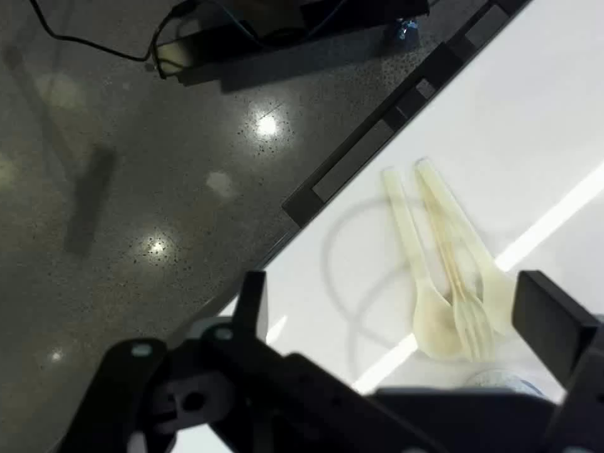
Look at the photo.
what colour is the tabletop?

White

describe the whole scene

A black gripper is over a white tabletop with some pale plastic-looking utensils lying together on it. A clear object is partly hidden near the bottom edge. Past the table's dark edge there's a shiny speckled floor with light reflections, and some cables at the top.

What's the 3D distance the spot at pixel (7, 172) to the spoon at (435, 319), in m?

1.347 m

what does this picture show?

A wrist or gripper camera view of pale cutlery on a table, with a polished floor beyond the edge.

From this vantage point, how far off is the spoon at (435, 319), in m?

0.338 m

